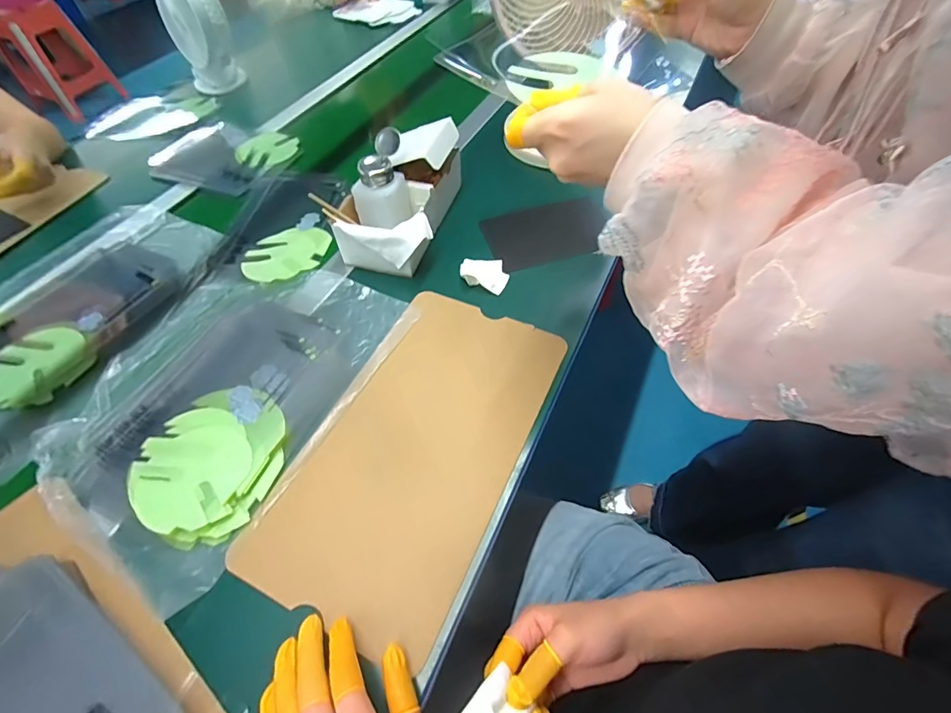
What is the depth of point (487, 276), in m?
0.533
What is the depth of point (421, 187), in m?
0.497
